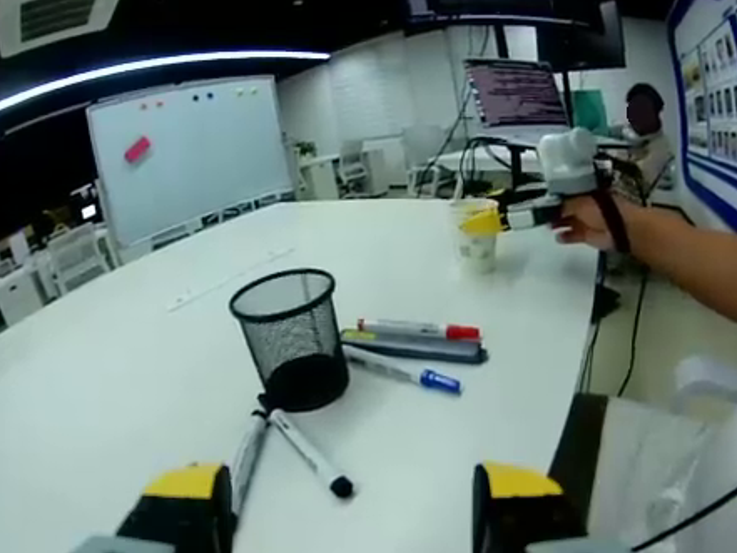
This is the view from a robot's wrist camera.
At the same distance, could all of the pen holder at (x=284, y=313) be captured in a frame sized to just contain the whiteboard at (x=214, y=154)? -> yes
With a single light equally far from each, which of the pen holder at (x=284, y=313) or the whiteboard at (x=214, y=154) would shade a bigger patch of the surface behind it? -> the whiteboard
